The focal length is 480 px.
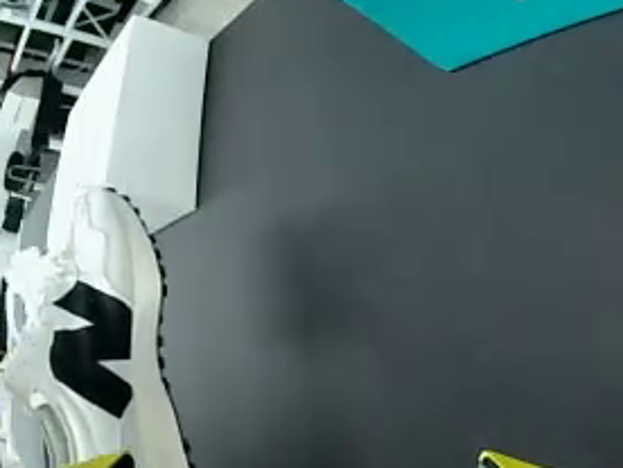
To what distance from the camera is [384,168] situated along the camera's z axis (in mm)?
412

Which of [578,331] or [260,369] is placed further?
[260,369]

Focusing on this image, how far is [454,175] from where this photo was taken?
1.166 ft

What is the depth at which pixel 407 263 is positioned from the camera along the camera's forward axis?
375mm

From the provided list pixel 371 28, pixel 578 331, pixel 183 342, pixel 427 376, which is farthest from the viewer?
pixel 183 342

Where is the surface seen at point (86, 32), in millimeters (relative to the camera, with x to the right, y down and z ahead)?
(-2118, -1979, 3900)

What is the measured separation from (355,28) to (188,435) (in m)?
0.547

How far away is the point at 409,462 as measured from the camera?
33.3cm

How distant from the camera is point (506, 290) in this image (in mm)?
306

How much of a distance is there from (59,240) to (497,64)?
2.462 ft

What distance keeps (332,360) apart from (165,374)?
351mm

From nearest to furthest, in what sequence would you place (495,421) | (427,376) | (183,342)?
(495,421)
(427,376)
(183,342)

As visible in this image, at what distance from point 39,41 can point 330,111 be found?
4.961m

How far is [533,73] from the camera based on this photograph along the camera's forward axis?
0.315 m

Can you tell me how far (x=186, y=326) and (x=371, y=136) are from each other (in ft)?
1.231

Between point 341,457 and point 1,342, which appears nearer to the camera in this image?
point 341,457

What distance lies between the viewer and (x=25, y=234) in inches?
86.19

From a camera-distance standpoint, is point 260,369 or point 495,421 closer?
point 495,421

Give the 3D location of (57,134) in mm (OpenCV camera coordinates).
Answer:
(-2039, -853, 3401)

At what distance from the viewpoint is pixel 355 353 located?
39.8 cm

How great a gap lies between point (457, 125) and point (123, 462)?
0.339 m

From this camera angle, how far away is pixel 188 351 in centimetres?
61.9

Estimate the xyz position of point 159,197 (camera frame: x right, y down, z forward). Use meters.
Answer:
(-0.206, -0.052, 0.621)
